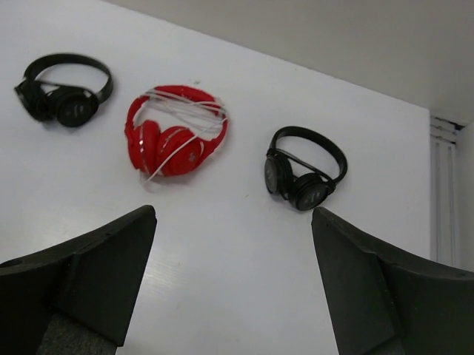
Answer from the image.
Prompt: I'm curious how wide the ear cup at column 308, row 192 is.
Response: 6.6 centimetres

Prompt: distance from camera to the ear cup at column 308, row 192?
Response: 47.8 centimetres

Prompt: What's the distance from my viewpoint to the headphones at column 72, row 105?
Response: 48.7 centimetres

